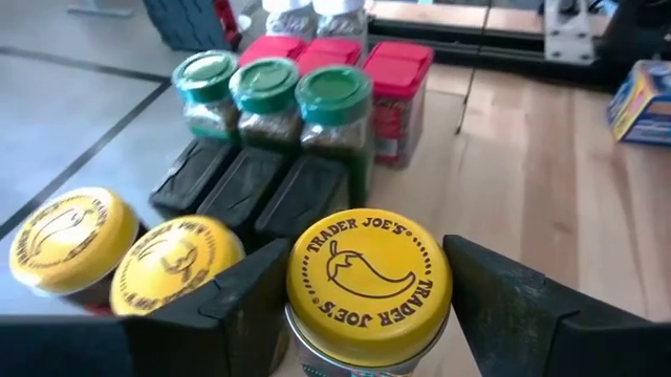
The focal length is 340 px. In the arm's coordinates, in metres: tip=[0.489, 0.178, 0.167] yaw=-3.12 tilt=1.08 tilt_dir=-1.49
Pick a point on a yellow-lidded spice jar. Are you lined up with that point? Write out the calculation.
Yellow-lidded spice jar: pixel (369, 276)
Going straight down, the gripper lands at: (369, 251)
Offset right in the image ~ 0.000 m
Offset up in the image ~ -0.017 m
Image right, in the arm's axes = (cos(yaw), sin(yaw)) = (cos(-3.12), sin(-3.12)) = (-1.000, -0.022)
Image up, in the arm's axes = (-sin(yaw), cos(yaw)) = (0.022, -1.000)
Move = offset right * image right + offset up * image up = 0.000 * (-1.000, -0.022) + (-0.017) * (0.022, -1.000) = (0.000, 0.017) m
Target = tip + move = (0.489, 0.178) + (0.000, 0.017) = (0.489, 0.195) m
Distance to move = sqrt(0.000**2 + 0.017**2) = 0.017 m
Lined up (within 0.02 m)? 0.017 < 0.02, so yes
